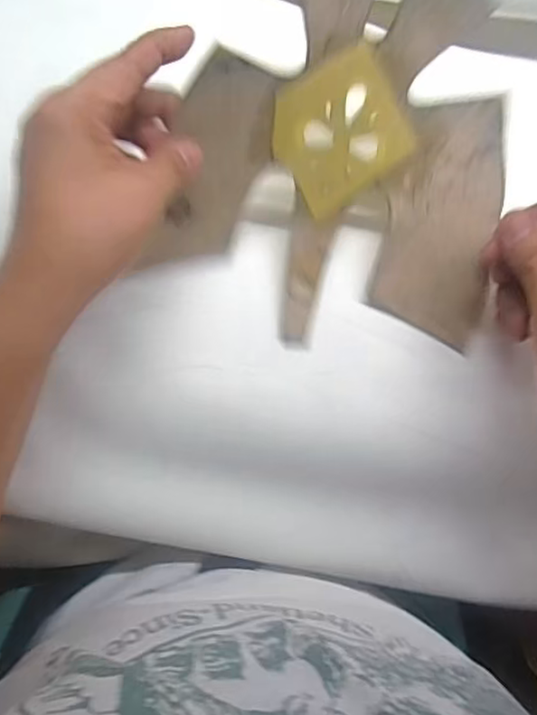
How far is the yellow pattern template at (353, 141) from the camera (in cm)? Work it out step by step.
Edges: (274, 160), (391, 83)
Real span ~ 7.7 cm
Apparent span = sqrt((391 - 274)**2 + (160 - 83)**2) = 140 px
Focal length ~ 620 px
Distance = focal length * real span / apparent span = 620 * 7.7 / 140 = 34.1 cm
